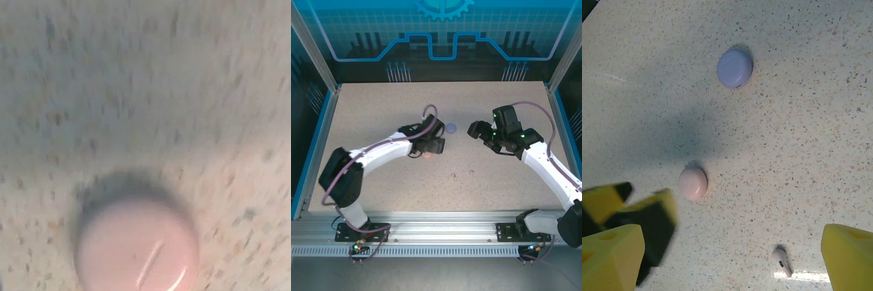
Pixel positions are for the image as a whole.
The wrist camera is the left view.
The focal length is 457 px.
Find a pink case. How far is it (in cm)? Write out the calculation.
Position in the image: (136, 243)
Opposite edges: (76, 257), (197, 257)
Size in the image = 197 - 76 = 121 px
True size ≈ 4.9 cm
Depth = focal length * true size / size in the image = 457 * 4.9 / 121 = 18.5 cm
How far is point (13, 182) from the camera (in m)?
0.20
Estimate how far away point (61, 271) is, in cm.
19.1
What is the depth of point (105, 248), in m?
0.18
